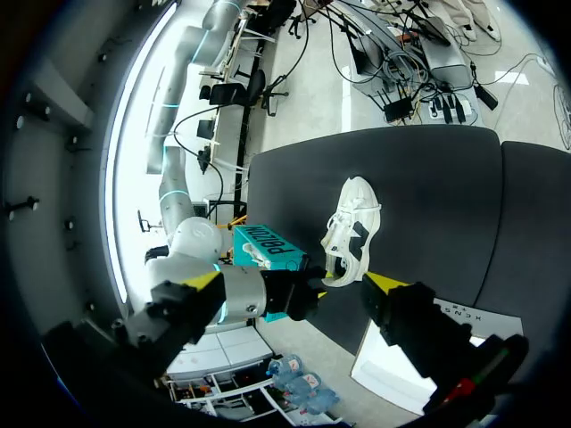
Input: I want to know how far the spot at <316, 91> is from the camera. [metres] Just the number.
Output: 1.72
Input: Please determine how far apart the spot at <237, 301> and the spot at <380, 353> are. [metres] Just the number.
Output: 0.46
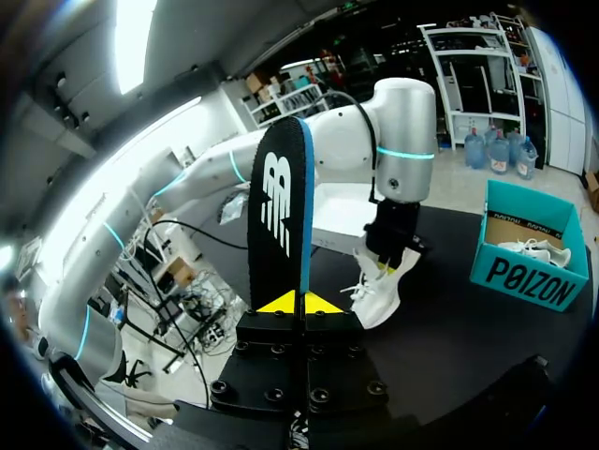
Input: I want to know how far the spot at <179, 363> is from the camera. [metres] Just the number.
Output: 1.35
Input: Please determine how far apart the spot at <212, 263> and the spot at <179, 363> are. [metres] Just the number.
Output: 1.48
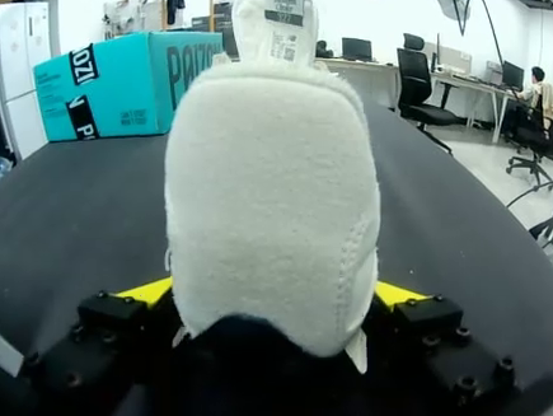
Input: I want to know how far the spot at <115, 185> is from the camera. [metres] Just the number.
Output: 0.24
Input: Please determine how far apart the spot at <337, 56> and the spot at <115, 185> are. [metres] Just the number.
Output: 3.05
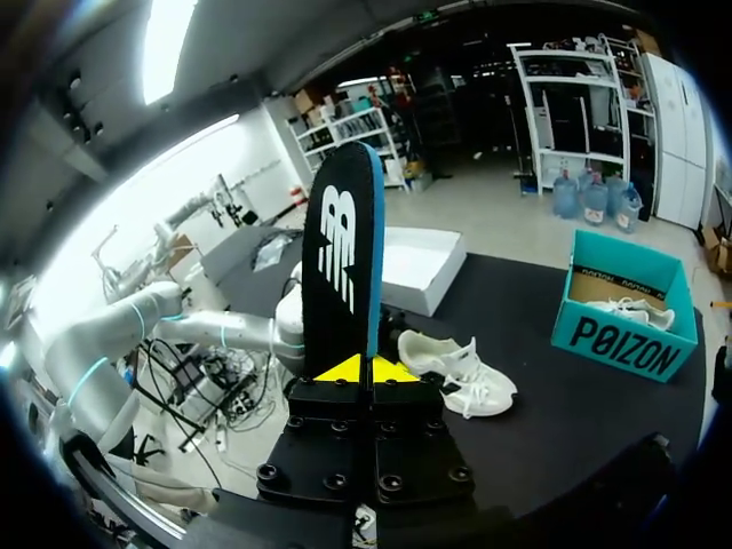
Input: I want to know how far the spot at <390, 80> is from the camera. [metres] Just the number.
Output: 2.67
Input: Please determine how far apart the spot at <390, 80> and the spot at <404, 77> are. [metres] Just the number.
Output: 0.31
